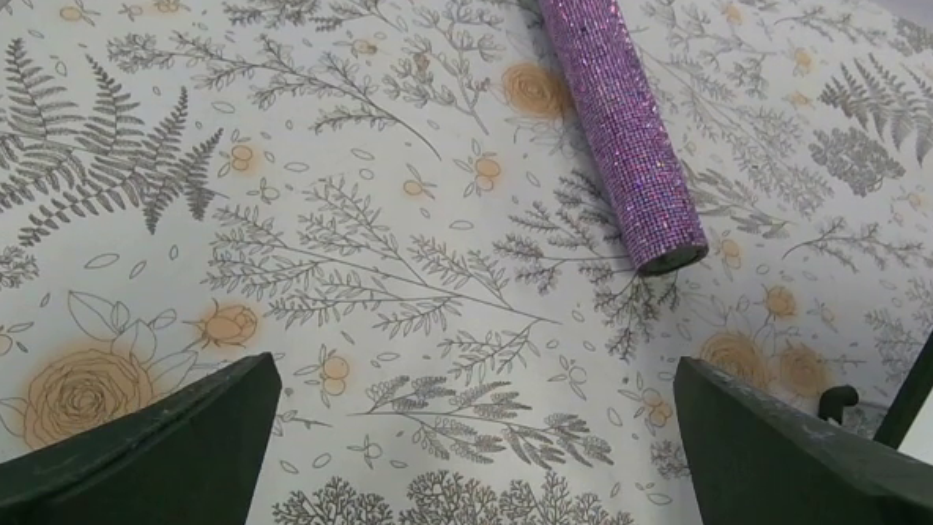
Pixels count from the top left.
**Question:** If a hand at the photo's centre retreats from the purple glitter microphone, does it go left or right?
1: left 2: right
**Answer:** 1

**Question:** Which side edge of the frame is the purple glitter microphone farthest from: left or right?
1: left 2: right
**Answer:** 1

